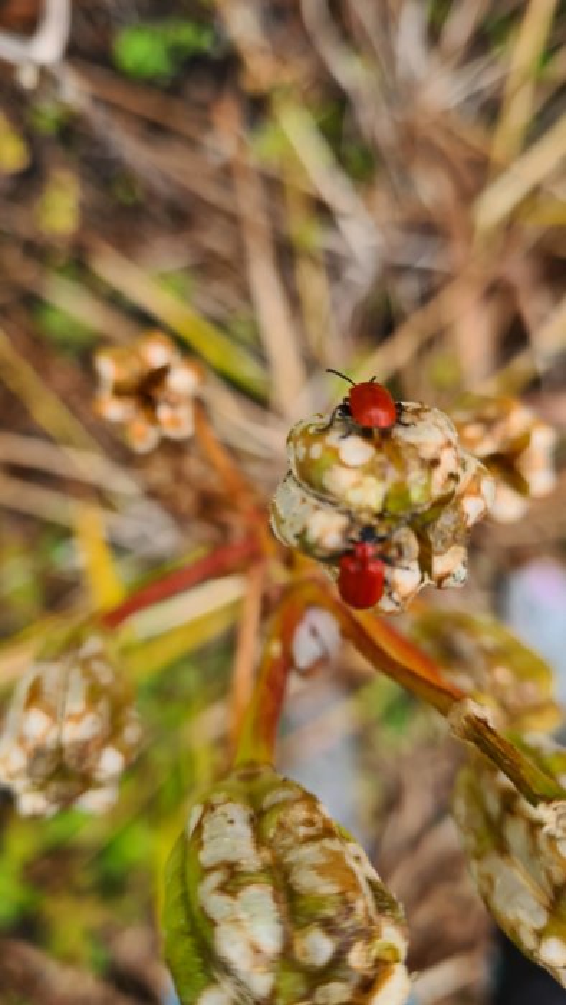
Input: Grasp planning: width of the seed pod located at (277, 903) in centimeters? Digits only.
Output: 2.5
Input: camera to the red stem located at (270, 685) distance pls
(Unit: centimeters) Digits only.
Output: 19.0
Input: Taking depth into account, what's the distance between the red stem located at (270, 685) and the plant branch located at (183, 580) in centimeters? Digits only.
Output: 2.5
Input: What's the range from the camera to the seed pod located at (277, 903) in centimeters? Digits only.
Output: 16.6
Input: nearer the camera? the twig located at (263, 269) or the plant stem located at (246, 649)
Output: plant stem
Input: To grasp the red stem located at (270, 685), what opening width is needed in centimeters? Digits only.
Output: 0.3
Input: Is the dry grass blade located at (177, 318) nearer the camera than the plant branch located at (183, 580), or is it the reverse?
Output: plant branch
